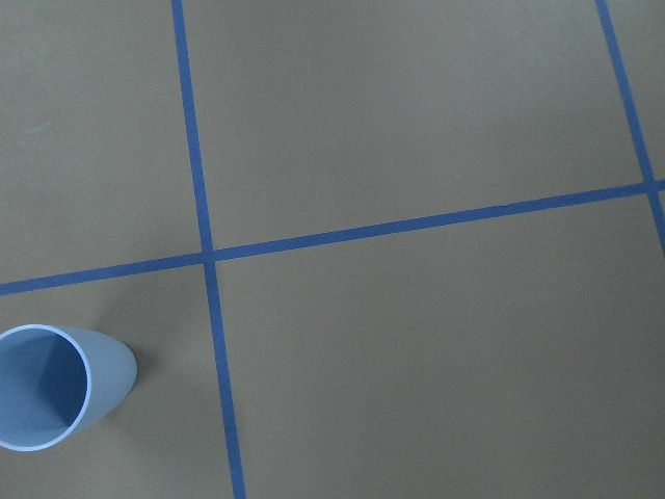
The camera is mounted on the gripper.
For this image, determine the depth of pixel column 333, row 308. (Unit: cm) Answer: 41.8 cm.
Give me the depth of pixel column 241, row 402. (Unit: cm) Answer: 40.8 cm.
Check: pixel column 214, row 256 nearer than 20 cm to camera? Yes or no? Answer: No.
Looking at this photo, what's the depth of pixel column 147, row 280 (cm)? Answer: 42.2 cm.
Tell me how far it is between pixel column 333, row 308 and pixel column 367, row 276. (Unit: cm) Answer: 4.1 cm.
